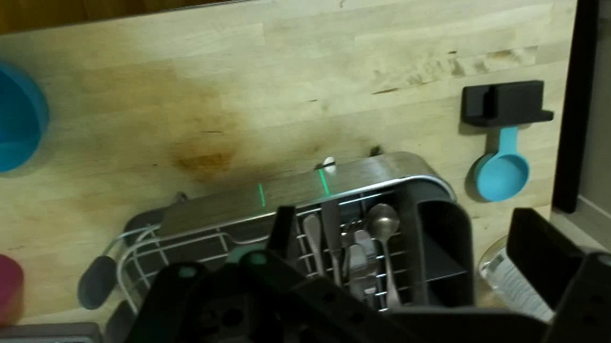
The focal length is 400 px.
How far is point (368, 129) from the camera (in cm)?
49.7
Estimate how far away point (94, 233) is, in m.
0.50
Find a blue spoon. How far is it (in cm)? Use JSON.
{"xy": [502, 169], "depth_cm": 52.8}
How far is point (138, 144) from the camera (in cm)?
46.4
